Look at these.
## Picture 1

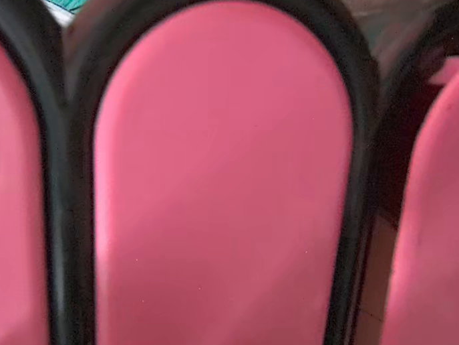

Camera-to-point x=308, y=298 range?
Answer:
9.3 cm
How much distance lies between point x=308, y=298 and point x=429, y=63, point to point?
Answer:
5.1 cm
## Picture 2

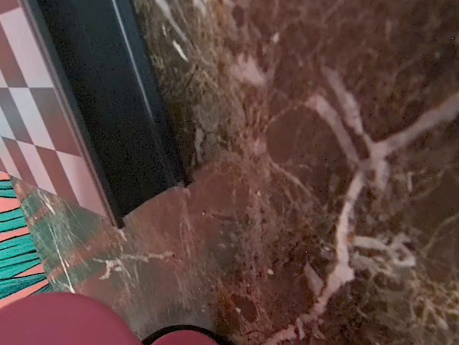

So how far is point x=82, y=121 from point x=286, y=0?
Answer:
8.9 cm
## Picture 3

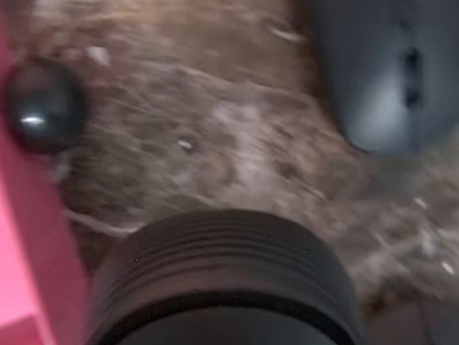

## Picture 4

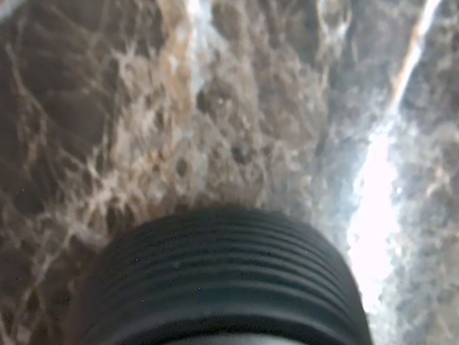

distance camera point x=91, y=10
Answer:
9.0 cm
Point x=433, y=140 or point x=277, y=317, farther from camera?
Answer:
point x=433, y=140
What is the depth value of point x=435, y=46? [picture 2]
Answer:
10.3 cm
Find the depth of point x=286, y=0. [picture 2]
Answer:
12.7 cm
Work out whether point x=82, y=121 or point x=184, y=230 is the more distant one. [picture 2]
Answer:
point x=184, y=230
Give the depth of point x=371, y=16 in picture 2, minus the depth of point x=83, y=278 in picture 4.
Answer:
2.5 cm
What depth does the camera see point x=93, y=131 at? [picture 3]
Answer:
18.4 cm
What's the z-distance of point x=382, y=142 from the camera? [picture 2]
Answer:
12.2 cm
